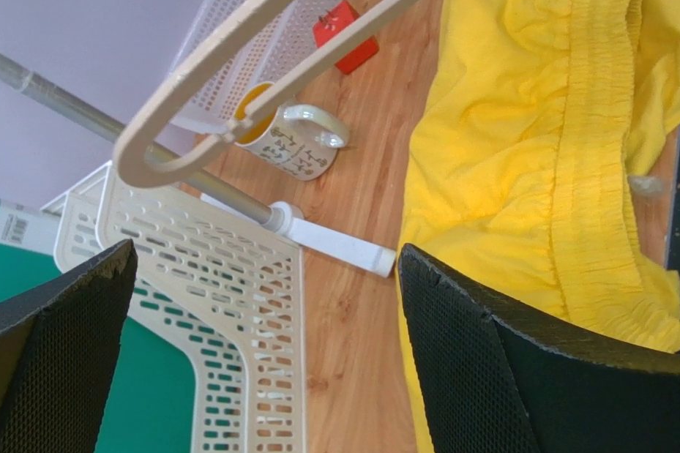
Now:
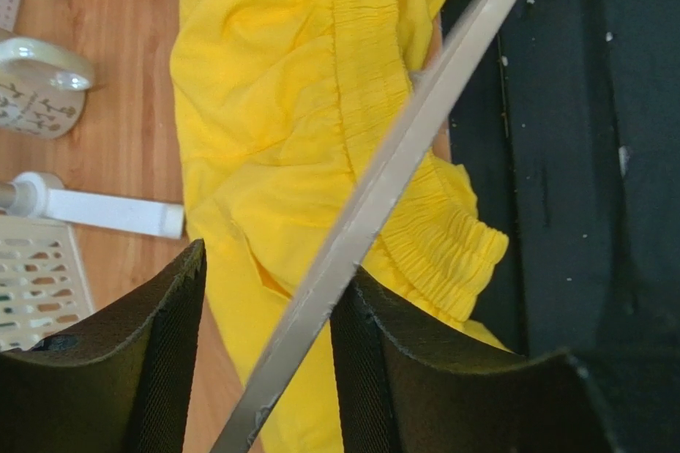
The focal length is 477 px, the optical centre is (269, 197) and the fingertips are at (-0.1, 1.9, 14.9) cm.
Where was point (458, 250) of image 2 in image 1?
[636, 329]
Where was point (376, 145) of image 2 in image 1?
[580, 231]
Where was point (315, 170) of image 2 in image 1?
[517, 242]
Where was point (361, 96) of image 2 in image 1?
[575, 189]
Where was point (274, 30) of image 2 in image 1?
[506, 124]
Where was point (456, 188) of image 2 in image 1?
[658, 287]
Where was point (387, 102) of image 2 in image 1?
[599, 197]
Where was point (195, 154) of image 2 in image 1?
[416, 212]
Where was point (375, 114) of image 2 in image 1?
[585, 206]
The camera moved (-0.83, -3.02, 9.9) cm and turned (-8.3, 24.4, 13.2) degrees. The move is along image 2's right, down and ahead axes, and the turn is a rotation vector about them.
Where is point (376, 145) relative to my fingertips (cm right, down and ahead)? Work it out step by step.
In image 1: (580, 231)
Lens distortion: small, but the point shifts too little to triangulate reliably
Depth by eye ≈ 30.0 cm
Right of the camera = (x − centre x) × depth / focal length = (376 − 269) × 30.0 / 477 = 6.7 cm
Down from the camera = (y − centre y) × depth / focal length = (145 − 197) × 30.0 / 477 = -3.3 cm
Offset = (right, down, depth) − fingertips = (6.7, -3.3, 30.0) − (-0.1, 1.9, 14.9) = (6.8, -5.2, 15.1) cm
Between the fingers? no
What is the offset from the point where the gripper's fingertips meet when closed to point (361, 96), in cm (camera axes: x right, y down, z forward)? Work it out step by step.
In image 1: (575, 189)
Lens distortion: small, but the point shifts too little to triangulate reliably
Depth by eye ≈ 32.1 cm
Right of the camera = (x − centre x) × depth / focal length = (361 − 269) × 32.1 / 477 = 6.2 cm
Down from the camera = (y − centre y) × depth / focal length = (96 − 197) × 32.1 / 477 = -6.8 cm
Offset = (right, down, depth) − fingertips = (6.2, -6.8, 32.1) − (-0.1, 1.9, 14.9) = (6.3, -8.7, 17.2) cm
Between the fingers? no
